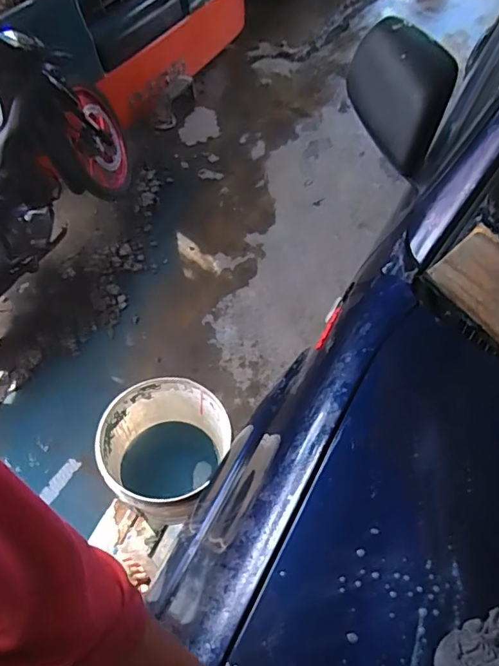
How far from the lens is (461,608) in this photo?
0.518m

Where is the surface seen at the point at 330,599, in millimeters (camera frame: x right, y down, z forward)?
(93, 308, 537)

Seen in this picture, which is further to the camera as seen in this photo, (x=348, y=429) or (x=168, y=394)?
(x=168, y=394)

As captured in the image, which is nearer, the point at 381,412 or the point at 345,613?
the point at 345,613

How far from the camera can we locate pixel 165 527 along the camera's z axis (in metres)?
1.327

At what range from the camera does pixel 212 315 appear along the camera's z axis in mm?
2453

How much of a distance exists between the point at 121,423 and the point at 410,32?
3.300 ft

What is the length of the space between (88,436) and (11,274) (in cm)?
81.9

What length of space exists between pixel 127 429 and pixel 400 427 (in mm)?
843

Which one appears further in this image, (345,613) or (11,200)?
(11,200)

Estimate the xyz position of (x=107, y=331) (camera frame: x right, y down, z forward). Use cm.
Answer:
(-69.1, 0.5, 237.5)

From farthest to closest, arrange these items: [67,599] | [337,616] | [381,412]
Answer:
[381,412], [337,616], [67,599]

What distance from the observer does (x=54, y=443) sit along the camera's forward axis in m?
2.032

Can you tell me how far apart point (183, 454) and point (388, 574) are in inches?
33.76

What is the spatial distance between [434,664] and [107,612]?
37.1 cm

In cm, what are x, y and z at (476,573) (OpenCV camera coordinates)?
(25.8, 27.5, 54.1)

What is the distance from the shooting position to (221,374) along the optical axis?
7.380ft

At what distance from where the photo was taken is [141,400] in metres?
1.249

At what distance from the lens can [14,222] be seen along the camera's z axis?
2126mm

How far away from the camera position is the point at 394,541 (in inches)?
22.30

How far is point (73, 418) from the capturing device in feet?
6.857

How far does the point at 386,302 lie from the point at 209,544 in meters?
0.476

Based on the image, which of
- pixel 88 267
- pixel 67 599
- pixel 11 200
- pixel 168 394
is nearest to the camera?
pixel 67 599
